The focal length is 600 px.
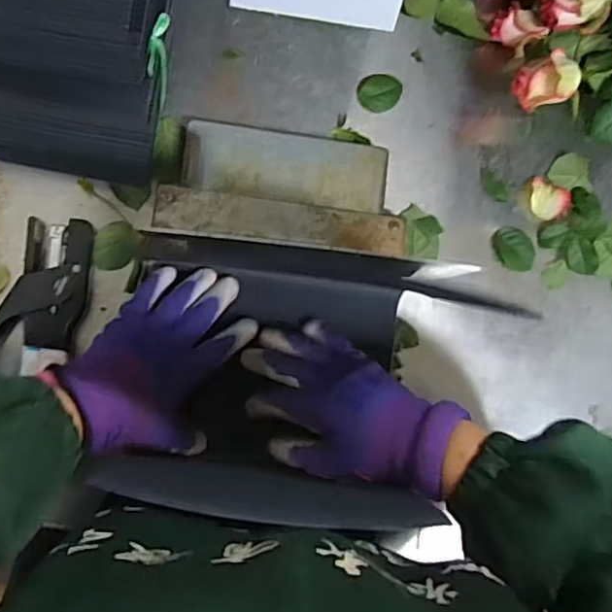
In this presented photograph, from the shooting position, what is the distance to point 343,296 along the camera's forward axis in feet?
1.670

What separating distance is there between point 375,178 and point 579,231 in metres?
0.205

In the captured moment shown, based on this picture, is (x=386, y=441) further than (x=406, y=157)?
No

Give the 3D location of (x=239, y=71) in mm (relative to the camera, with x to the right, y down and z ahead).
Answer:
(-61, -215, 525)

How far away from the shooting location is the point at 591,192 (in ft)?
1.917

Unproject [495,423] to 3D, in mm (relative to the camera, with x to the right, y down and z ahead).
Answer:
(172, 105, 577)

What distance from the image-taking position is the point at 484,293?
57.4 cm

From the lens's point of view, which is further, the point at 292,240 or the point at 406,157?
the point at 406,157

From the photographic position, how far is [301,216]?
1.683 feet

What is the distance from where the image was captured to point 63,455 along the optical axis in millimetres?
346

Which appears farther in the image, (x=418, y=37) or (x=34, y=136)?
(x=418, y=37)

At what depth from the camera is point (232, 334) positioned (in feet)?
1.571

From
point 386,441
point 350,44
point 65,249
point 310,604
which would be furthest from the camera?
point 350,44

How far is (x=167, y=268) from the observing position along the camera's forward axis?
47.8 cm

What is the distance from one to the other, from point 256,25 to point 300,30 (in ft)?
0.135

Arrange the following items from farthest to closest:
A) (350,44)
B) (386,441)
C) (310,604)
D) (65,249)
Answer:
(350,44) → (65,249) → (386,441) → (310,604)

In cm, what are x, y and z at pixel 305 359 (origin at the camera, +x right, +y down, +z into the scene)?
(-0.2, 4.0, 46.5)

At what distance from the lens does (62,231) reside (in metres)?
0.473

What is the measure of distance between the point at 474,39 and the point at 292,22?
0.175m

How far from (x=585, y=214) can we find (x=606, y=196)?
4.0 centimetres

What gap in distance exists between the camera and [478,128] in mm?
572

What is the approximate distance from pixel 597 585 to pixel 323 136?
1.272 ft

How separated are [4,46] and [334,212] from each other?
0.285 metres
